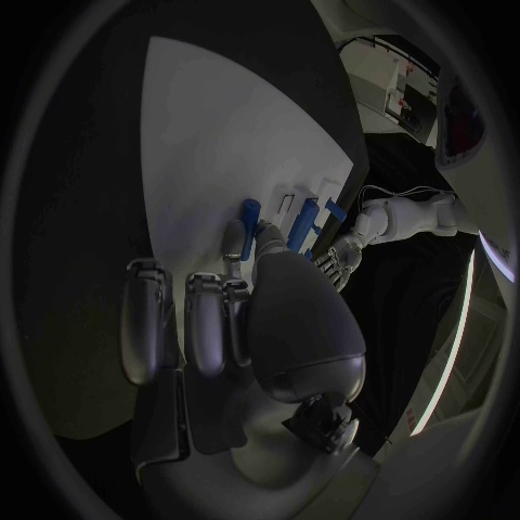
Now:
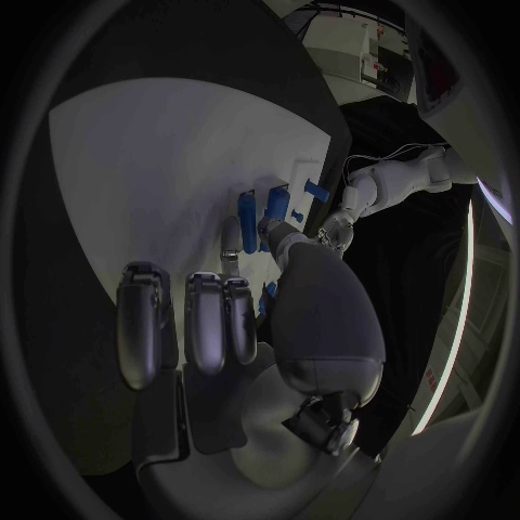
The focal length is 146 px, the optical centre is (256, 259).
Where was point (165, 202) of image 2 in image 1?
[223, 180]
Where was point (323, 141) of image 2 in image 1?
[346, 166]
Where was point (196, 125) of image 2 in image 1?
[263, 123]
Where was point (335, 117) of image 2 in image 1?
[360, 146]
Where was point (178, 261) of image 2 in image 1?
[216, 239]
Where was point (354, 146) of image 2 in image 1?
[371, 177]
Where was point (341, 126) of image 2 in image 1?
[363, 155]
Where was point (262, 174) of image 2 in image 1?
[297, 183]
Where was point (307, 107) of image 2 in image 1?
[341, 134]
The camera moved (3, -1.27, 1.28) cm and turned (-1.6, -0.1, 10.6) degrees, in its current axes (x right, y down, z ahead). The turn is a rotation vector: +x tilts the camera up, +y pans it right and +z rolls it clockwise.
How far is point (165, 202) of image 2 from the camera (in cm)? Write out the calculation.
In image 1: (223, 180)
Lens distortion: too large to triangulate
Estimated depth ≈ 8.5 cm
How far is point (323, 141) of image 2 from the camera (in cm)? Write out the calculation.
In image 1: (346, 166)
Lens distortion: too large to triangulate
Estimated depth ≈ 24.7 cm
